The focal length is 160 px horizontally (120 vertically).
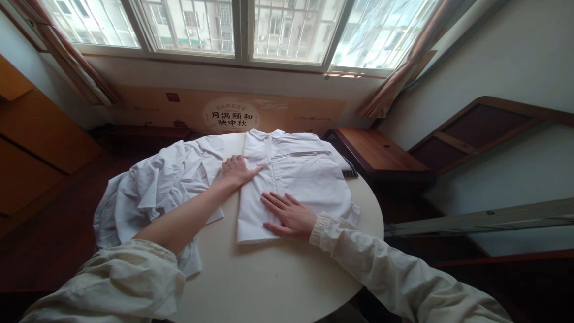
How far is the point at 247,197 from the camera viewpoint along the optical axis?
1.519 feet

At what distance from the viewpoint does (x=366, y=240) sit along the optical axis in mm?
358

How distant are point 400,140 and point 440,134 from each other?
227 mm

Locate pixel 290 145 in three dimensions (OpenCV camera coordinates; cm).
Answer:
(1.2, -9.3, 68.5)

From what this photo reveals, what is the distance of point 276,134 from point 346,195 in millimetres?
454

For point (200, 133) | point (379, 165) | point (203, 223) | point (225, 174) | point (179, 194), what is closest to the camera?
point (203, 223)

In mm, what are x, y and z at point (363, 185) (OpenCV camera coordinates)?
(264, 112, 597)

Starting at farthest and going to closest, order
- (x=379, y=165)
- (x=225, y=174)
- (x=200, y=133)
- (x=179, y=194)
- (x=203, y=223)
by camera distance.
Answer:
(x=200, y=133) → (x=379, y=165) → (x=225, y=174) → (x=179, y=194) → (x=203, y=223)

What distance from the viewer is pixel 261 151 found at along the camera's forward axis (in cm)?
63.1

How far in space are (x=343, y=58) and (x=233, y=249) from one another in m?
1.816

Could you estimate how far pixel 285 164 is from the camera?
1.962 ft

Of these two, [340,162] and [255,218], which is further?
[340,162]

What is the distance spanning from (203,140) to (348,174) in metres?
0.629

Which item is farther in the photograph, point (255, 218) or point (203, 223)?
point (255, 218)

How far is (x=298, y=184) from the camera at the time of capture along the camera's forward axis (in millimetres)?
531

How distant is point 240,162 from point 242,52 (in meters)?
1.195

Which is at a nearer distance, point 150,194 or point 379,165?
point 150,194

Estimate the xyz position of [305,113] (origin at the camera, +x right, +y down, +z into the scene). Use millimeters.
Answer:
(179, -631, 1552)

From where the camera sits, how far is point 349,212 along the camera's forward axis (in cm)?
47.7

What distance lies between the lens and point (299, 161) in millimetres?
609

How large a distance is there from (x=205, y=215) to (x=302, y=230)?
228 mm

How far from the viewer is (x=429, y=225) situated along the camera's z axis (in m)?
0.950

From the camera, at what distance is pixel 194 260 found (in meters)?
0.308
